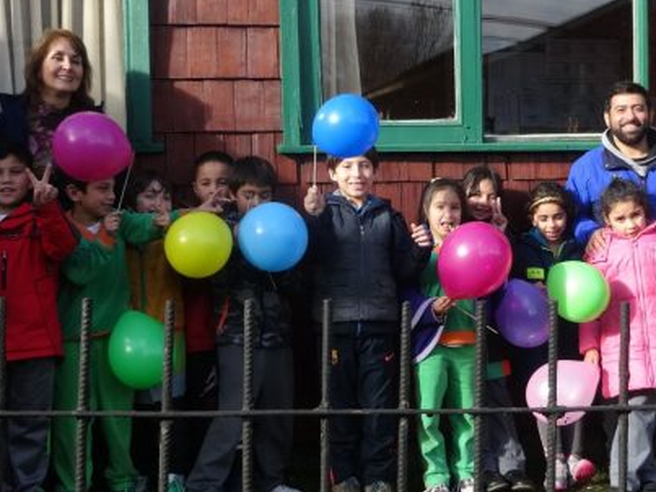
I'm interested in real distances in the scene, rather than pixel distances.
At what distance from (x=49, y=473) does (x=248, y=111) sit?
173cm

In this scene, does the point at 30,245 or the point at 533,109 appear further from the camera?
the point at 533,109

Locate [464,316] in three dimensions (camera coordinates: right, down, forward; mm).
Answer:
(535, 277, 5177)

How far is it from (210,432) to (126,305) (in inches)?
23.2

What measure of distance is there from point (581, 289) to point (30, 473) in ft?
6.99

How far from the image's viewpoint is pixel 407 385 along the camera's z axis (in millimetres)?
3174

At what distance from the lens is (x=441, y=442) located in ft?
16.8

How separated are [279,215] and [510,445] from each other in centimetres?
138

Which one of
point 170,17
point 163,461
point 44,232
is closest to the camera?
point 163,461

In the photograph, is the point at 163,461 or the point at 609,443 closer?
the point at 163,461

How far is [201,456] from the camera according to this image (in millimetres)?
5001

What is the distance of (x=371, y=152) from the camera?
533cm

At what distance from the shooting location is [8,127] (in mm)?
5179

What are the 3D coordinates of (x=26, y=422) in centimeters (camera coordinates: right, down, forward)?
(-108, 64, 482)

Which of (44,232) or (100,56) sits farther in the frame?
(100,56)

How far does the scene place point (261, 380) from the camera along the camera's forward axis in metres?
5.07

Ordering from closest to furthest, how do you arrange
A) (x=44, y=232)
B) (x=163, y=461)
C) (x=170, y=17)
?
(x=163, y=461), (x=44, y=232), (x=170, y=17)

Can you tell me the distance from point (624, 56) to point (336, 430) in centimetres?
238

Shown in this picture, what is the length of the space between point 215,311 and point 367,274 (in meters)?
0.61

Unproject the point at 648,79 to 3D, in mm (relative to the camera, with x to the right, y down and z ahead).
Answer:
(1511, -786, 6210)

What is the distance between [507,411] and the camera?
3.24 metres

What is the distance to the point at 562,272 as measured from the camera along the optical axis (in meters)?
5.00

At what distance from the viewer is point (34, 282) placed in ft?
15.6
